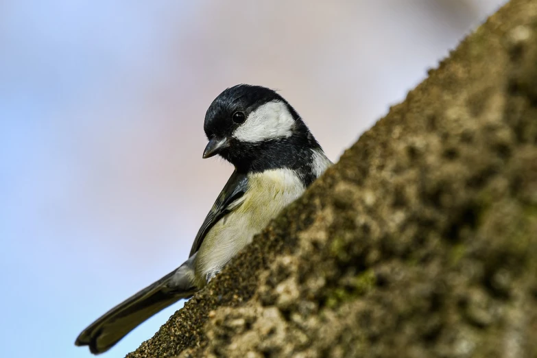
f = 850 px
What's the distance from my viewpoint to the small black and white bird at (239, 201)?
The small black and white bird at (239, 201) appears at a camera distance of 27.9 cm.

